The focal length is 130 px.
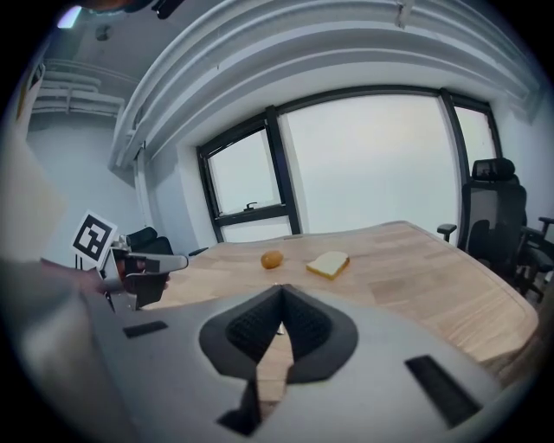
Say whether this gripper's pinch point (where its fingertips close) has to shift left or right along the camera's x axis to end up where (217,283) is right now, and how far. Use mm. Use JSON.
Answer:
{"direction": "left", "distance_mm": 239}

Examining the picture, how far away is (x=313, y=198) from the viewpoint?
106.8 cm

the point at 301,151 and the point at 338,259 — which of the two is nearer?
the point at 338,259

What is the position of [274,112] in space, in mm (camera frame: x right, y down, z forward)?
(-50, -887, 901)

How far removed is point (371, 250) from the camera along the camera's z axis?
0.43 meters

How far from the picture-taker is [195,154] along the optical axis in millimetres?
1195

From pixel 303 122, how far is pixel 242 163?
662 millimetres

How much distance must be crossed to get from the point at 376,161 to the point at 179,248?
2124 mm

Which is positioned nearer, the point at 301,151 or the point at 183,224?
the point at 301,151

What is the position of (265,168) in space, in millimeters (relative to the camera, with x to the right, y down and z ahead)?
(-140, -463, 1133)

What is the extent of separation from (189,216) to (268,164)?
898 millimetres

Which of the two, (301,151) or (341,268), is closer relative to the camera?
(341,268)

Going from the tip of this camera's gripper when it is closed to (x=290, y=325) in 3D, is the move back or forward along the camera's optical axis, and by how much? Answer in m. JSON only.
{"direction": "back", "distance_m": 0.019}

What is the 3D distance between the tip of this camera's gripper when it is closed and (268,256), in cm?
39.0

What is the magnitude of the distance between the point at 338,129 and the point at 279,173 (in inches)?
23.89

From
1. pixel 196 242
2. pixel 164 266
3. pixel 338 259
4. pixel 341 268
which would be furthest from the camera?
pixel 196 242

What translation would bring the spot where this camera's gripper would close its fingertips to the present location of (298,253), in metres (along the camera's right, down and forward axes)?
(0.085, 0.102, 0.463)

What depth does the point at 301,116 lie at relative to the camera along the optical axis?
0.93 m

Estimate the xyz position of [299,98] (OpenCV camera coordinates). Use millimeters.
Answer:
(157, -1000, 842)

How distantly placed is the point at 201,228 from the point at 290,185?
971 mm

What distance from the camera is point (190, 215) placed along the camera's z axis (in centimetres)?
111.1

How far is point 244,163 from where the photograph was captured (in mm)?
1177

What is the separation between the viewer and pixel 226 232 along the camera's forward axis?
1394 millimetres

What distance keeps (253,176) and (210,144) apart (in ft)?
2.04

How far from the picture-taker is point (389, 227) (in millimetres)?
575

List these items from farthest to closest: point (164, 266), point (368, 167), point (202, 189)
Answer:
point (202, 189)
point (368, 167)
point (164, 266)

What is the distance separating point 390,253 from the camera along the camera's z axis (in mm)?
374
